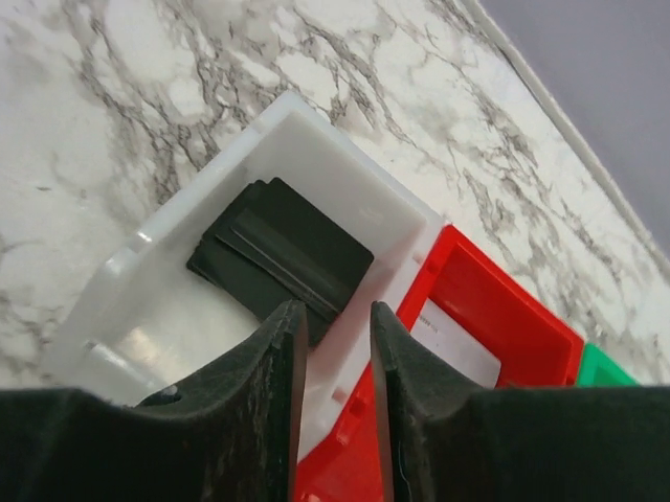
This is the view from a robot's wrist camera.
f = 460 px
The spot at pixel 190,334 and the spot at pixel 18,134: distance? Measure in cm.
It comes to 15.3 cm.
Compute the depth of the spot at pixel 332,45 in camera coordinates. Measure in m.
I'd say 0.395 m.
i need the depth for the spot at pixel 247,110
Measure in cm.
It's 33.7 cm away.
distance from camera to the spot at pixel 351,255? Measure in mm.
Depth: 306 mm.
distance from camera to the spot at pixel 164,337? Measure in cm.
Somewhere near 25.9 cm.
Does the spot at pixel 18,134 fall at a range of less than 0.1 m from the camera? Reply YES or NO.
NO
